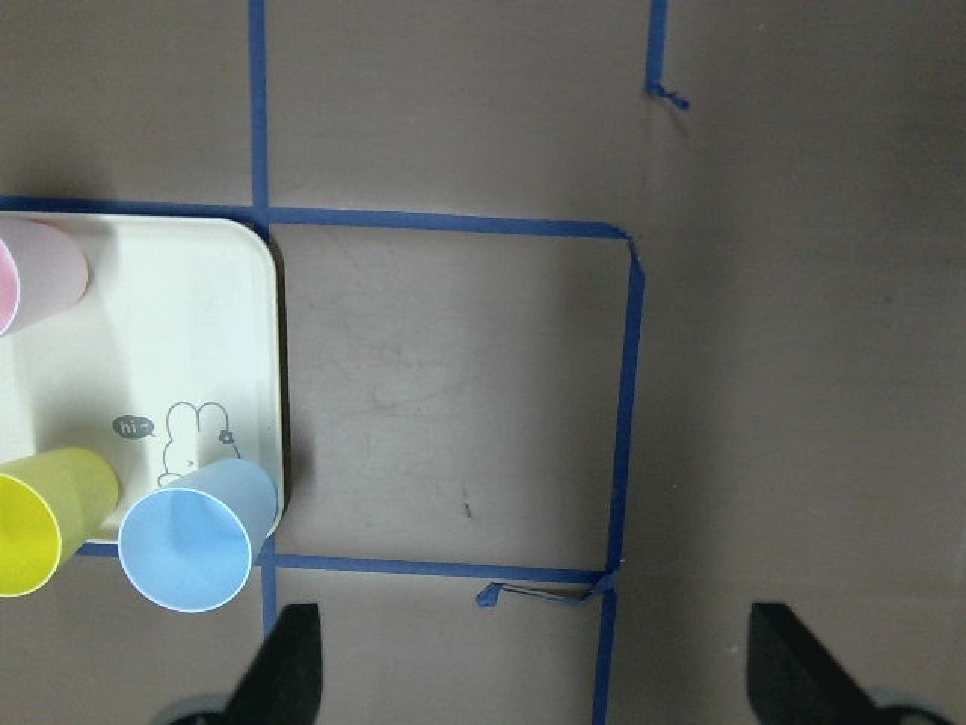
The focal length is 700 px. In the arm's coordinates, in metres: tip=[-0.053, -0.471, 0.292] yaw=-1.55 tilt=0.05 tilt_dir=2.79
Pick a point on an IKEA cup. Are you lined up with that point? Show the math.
IKEA cup: pixel (41, 263)
Where the gripper would land: (516, 380)
Error right in the picture ≈ -0.268 m
Error up in the picture ≈ 0.084 m
Picture right, in the arm's axes = (cos(yaw), sin(yaw)) = (cos(-1.55), sin(-1.55)) = (0.021, -1.000)
Picture up, in the arm's axes = (-sin(yaw), cos(yaw)) = (1.000, 0.021)
Move = error right * picture right + error up * picture up = -0.268 * (0.021, -1.000) + 0.084 * (1.000, 0.021) = (0.078, 0.270) m
New position = tip + move = (-0.053, -0.471) + (0.078, 0.270) = (0.025, -0.201) m
Distance to move = sqrt(0.078^2 + 0.270^2) = 0.281 m
Lined up (within 0.02 m)? 0.281 >= 0.02, so no
